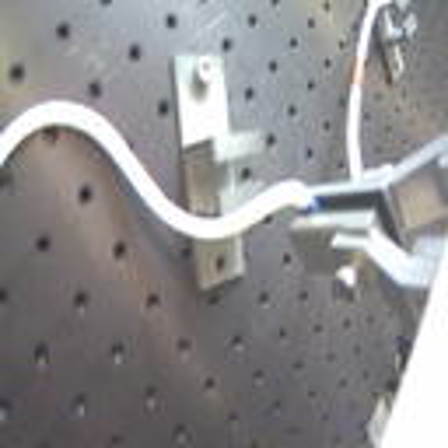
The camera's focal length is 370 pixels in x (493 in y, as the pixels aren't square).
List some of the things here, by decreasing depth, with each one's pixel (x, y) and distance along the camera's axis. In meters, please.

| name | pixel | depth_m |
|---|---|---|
| silver metal bracket | [390, 36] | 0.288 |
| silver metal bracket | [211, 152] | 0.159 |
| white cable | [85, 120] | 0.143 |

